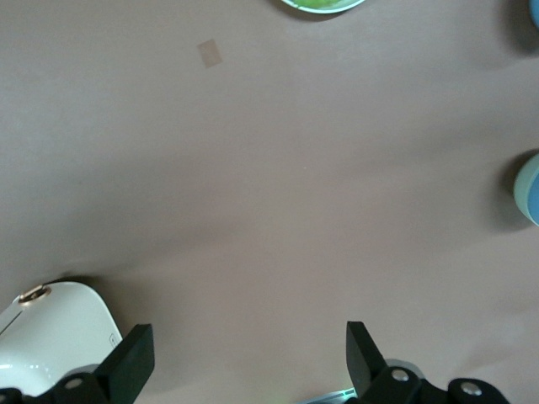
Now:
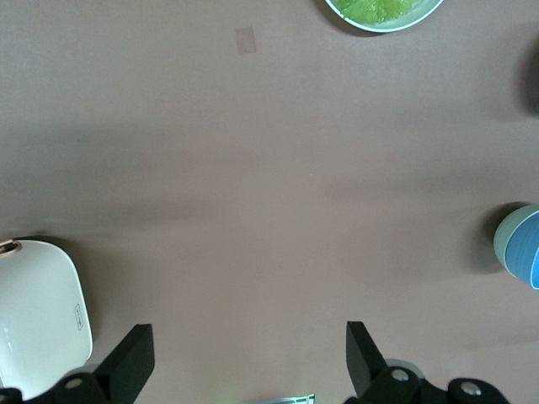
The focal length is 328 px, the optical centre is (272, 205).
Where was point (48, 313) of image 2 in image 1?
[83, 347]
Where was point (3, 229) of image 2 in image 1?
[32, 277]
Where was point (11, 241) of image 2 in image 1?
[41, 286]
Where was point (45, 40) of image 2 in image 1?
[30, 99]
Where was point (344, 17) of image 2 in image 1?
[299, 6]
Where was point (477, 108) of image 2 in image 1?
[462, 63]
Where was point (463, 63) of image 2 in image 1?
[436, 20]
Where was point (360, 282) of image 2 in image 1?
[381, 264]
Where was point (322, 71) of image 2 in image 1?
[292, 65]
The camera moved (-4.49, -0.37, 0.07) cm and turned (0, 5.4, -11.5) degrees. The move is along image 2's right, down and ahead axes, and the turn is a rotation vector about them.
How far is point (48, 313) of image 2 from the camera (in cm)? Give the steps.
In image 1: (83, 347)
Lens distortion: small
With the camera's turn undone = (83, 347) rotated by (0, -5.4, 11.5) degrees = (13, 310)
Shift in x = 13 - 48 = -35 px
Pixels from centre = 13 - 272 = -259 px
Depth = (focal length · move right - pixels from centre · move ahead) / shift = (328 · (-4.49) - (-259) · 0.07) / (-35) = (-1472.72 - (-18.13)) / (-35) = -1454.59 / (-35) = 41.6 cm
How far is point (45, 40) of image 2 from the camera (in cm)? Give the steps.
In image 1: (30, 99)
Lens distortion: small
With the camera's turn undone = (30, 99) rotated by (0, -5.4, 11.5) degrees = (8, 38)
Shift in x = 8 - 45 = -37 px
Pixels from centre = 8 - 272 = -264 px
Depth = (focal length · move right - pixels from centre · move ahead) / shift = (328 · (-4.49) - (-264) · 0.07) / (-37) = (-1472.72 - (-18.48)) / (-37) = -1454.24 / (-37) = 39.3 cm
